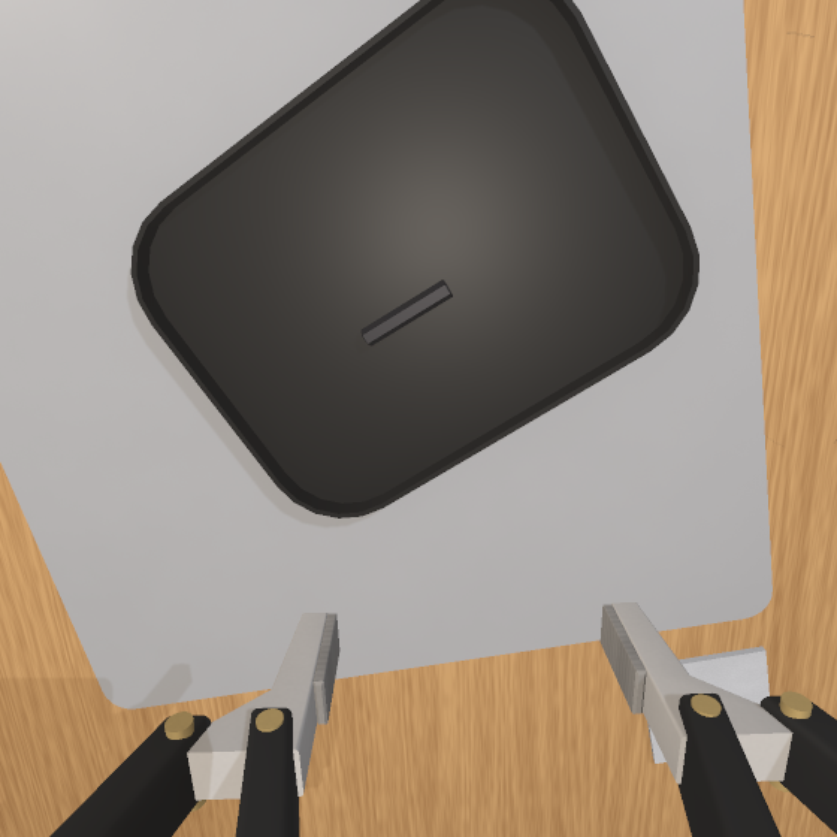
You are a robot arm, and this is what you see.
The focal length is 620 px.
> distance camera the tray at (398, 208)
0.248 meters
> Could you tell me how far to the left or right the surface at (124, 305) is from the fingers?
0.137 meters to the left
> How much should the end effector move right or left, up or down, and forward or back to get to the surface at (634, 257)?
0.077 meters to the right, 0.071 meters up, 0.140 meters forward
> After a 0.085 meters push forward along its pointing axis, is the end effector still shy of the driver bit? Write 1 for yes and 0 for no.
1
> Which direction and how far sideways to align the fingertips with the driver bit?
0.014 meters to the left
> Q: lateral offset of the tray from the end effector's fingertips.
0.018 meters to the left
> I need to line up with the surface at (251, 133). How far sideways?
0.072 meters to the left
